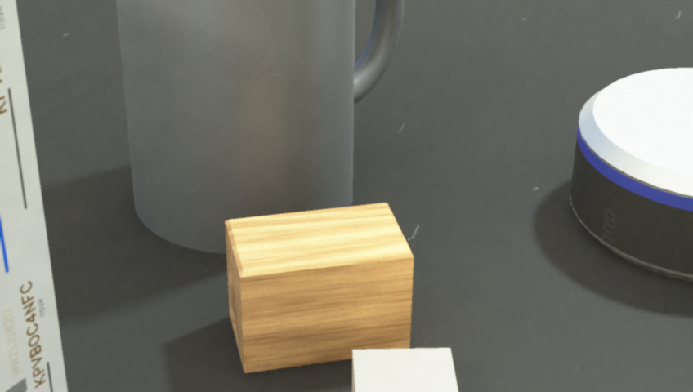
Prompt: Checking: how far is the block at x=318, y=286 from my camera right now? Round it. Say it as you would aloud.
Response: Thirty-two centimetres

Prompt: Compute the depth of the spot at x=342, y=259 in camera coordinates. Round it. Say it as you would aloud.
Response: Thirty-two centimetres

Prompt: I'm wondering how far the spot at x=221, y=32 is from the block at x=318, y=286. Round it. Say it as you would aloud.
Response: Eight centimetres

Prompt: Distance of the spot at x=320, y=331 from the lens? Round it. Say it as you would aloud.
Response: Thirty-three centimetres

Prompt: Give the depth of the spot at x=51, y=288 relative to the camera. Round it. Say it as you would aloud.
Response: Twenty-three centimetres

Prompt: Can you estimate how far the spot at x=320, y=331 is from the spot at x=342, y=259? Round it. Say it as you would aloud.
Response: Two centimetres

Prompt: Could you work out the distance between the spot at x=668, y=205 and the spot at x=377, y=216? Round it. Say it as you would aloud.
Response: Nine centimetres

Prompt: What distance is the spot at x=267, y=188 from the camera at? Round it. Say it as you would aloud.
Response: Thirty-seven centimetres

